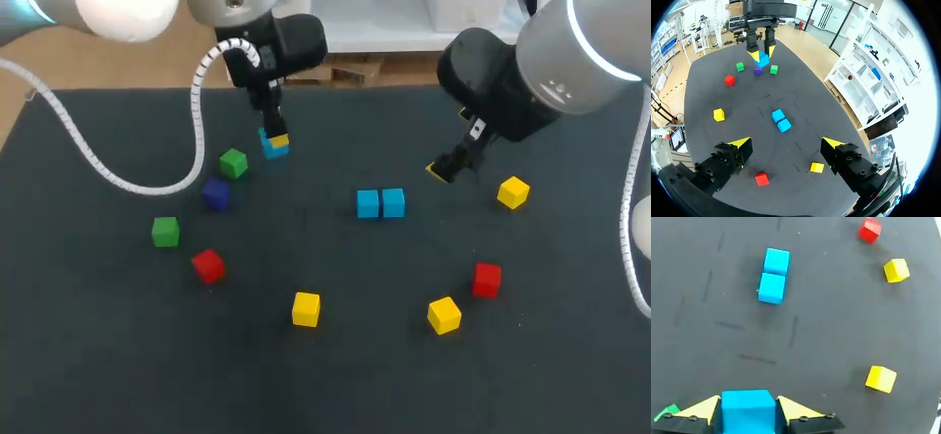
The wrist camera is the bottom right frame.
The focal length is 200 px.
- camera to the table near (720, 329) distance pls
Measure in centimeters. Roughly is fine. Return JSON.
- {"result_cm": 26}
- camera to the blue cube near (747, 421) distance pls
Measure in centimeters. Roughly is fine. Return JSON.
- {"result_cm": 10}
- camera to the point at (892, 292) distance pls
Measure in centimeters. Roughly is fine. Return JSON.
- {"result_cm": 31}
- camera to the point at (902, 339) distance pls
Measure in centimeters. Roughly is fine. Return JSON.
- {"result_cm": 30}
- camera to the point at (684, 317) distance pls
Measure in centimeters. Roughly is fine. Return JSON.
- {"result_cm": 25}
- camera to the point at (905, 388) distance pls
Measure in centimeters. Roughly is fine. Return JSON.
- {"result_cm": 29}
